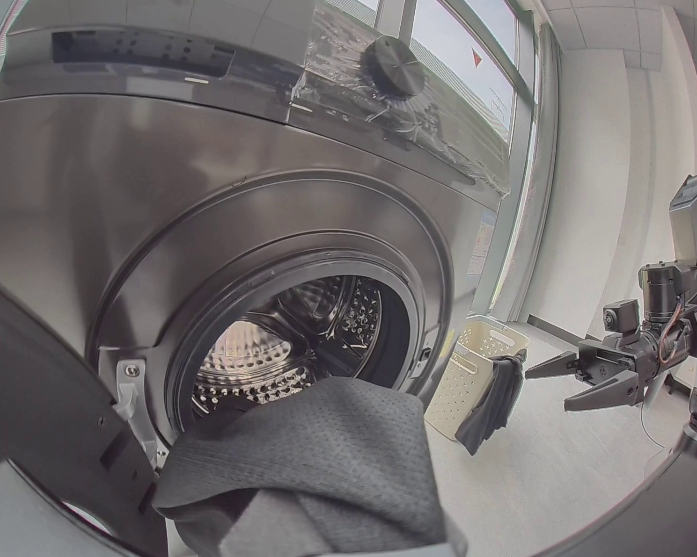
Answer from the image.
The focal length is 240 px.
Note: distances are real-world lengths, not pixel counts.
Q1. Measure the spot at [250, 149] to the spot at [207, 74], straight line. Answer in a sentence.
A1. The distance separating the spot at [250, 149] and the spot at [207, 74] is roughly 5.6cm.

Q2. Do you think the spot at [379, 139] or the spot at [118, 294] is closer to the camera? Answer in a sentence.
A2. Comparing how far the spot at [379, 139] and the spot at [118, 294] are from the camera, the nearer is the spot at [118, 294].

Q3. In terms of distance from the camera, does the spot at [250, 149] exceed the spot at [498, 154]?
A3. no

